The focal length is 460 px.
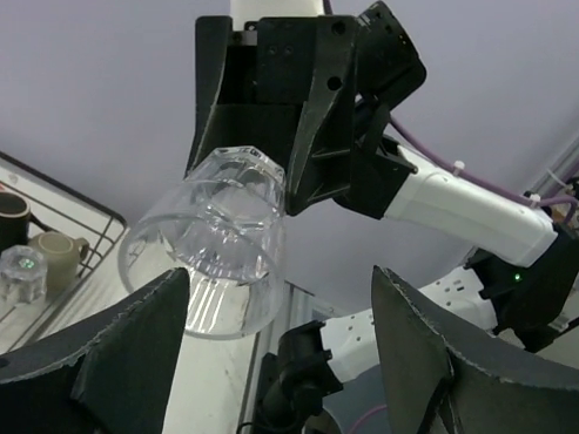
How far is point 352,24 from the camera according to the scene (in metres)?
0.24

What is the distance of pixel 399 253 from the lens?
814 mm

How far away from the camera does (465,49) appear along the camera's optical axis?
0.64 meters

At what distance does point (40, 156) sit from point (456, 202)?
2.278 feet

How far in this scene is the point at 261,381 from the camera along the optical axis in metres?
0.65

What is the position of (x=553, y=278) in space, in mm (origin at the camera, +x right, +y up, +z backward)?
(266, -62, -449)

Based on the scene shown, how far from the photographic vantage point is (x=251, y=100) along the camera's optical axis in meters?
0.26

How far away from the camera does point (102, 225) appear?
75.0cm

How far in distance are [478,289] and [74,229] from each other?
1.920 ft

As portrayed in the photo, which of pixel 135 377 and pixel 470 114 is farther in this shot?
pixel 470 114

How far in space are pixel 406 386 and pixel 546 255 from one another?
1.327ft

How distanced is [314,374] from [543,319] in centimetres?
25.7

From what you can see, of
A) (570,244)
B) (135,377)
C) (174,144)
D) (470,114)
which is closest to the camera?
(135,377)

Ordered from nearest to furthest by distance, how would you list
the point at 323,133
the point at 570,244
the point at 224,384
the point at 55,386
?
the point at 55,386
the point at 323,133
the point at 570,244
the point at 224,384

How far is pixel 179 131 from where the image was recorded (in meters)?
0.75

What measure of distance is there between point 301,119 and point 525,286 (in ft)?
1.12

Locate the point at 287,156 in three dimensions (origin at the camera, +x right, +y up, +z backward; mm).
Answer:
(-1, 32, -245)

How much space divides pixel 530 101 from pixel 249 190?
2.071ft

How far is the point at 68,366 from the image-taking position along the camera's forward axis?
7.5 cm

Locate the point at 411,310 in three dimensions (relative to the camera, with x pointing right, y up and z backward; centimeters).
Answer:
(2.9, -2.2, -10.8)

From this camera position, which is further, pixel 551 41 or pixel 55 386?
pixel 551 41

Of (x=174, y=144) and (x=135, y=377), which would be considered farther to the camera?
(x=174, y=144)

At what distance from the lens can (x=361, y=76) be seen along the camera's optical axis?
33.8 centimetres
